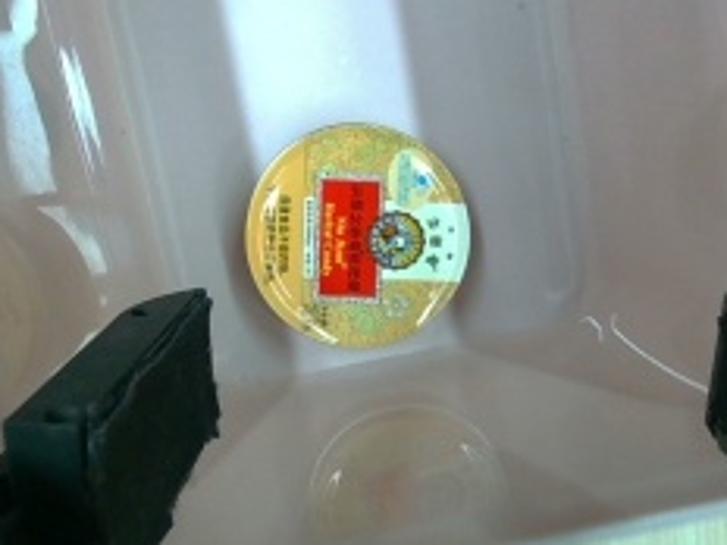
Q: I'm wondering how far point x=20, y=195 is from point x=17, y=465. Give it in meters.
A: Approx. 0.186m.
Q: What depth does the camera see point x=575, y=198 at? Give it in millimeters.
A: Approx. 237mm.
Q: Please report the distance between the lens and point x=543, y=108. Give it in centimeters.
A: Approx. 23.2cm.
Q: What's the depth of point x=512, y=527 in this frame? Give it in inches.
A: Approx. 4.9in.
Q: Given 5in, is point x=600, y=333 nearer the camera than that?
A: Nope.
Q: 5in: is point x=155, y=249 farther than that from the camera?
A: Yep.
